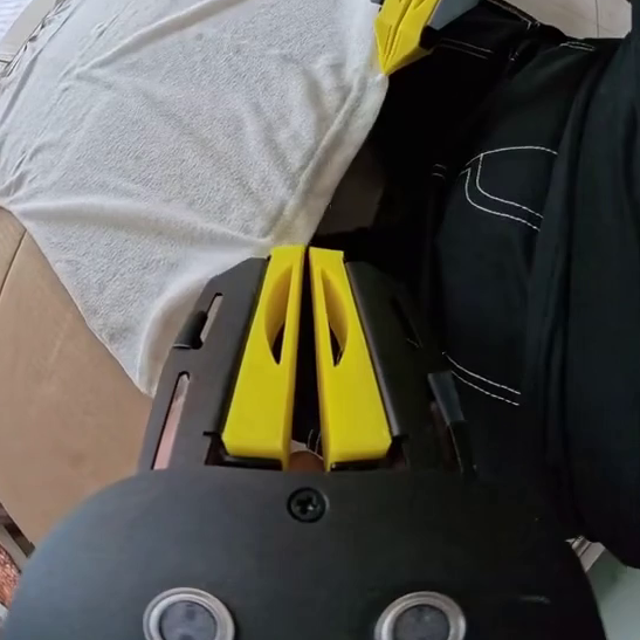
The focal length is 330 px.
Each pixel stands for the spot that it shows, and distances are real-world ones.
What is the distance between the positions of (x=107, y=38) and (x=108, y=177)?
0.274 metres

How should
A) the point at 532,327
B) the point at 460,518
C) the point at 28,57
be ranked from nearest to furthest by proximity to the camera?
1. the point at 460,518
2. the point at 532,327
3. the point at 28,57

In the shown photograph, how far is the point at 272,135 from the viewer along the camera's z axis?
0.240 meters

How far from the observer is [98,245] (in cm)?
26.6

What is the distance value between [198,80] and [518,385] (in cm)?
38.2

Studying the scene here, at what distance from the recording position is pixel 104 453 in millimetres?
264

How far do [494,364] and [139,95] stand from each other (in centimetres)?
42.0

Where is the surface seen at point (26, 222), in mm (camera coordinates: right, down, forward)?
(-364, -101, 295)

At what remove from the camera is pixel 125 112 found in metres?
0.270

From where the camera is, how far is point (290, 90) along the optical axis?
9.46 inches

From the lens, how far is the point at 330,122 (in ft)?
0.770

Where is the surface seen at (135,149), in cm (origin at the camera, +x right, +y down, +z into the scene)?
(-18.4, -16.2, 26.3)

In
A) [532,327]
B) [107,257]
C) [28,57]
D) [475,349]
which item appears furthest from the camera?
[28,57]

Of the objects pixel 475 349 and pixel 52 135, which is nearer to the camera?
pixel 475 349

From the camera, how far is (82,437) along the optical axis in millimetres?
269

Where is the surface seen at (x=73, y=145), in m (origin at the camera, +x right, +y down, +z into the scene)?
(-0.296, -0.193, 0.284)

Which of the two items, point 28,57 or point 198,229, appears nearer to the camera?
point 198,229

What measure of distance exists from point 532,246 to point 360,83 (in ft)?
0.627

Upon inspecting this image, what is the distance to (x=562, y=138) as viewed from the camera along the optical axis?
17.4cm

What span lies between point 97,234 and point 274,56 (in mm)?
246

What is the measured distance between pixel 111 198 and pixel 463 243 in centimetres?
31.9

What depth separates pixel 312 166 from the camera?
0.236m

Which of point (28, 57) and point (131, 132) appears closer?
point (131, 132)
